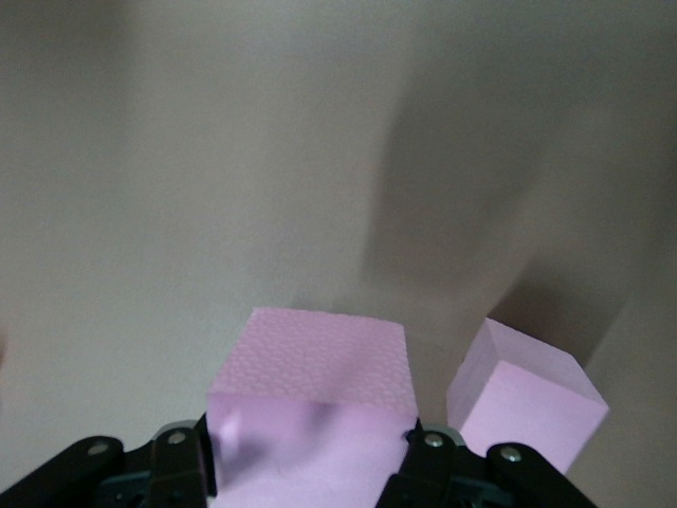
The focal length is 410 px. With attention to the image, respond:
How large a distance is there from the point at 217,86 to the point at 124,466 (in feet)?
0.695

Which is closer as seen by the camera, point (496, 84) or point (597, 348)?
point (496, 84)

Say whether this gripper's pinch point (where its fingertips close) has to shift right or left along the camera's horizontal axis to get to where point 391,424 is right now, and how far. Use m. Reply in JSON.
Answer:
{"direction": "right", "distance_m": 0.024}

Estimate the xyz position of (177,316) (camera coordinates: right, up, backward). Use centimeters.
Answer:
(-11.8, -4.2, -29.2)

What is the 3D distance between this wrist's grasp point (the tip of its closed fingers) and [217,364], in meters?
0.157

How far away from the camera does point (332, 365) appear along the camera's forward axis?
0.131 metres

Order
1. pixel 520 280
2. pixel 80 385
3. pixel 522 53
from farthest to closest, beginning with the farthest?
pixel 80 385, pixel 520 280, pixel 522 53

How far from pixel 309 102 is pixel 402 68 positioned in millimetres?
57

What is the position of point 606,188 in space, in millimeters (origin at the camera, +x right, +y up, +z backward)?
(152, 40, -234)

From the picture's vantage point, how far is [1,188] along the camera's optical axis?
11.13 inches

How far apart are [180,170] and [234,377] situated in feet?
0.604

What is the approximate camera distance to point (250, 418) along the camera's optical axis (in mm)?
115

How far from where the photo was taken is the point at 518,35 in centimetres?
21.9

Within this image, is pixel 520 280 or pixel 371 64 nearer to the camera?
pixel 371 64

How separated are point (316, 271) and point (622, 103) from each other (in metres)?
0.199

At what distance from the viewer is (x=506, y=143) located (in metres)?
0.234

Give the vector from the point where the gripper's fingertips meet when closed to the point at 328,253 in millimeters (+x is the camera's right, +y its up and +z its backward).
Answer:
(2, 66, -101)

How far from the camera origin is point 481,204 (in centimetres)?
24.5

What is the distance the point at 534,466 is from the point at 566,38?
0.712 ft

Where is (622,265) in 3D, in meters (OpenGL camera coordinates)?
(0.168, -0.004, -0.244)

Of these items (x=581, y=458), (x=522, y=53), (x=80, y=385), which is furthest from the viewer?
(x=80, y=385)

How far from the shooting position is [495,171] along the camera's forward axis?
0.785 feet

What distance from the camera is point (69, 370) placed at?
0.318 meters

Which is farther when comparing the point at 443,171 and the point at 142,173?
the point at 142,173

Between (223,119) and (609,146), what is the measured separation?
8.87 inches

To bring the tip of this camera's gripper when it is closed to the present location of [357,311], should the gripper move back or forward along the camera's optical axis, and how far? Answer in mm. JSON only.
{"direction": "forward", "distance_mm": 109}

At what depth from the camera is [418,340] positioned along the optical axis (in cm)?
27.3
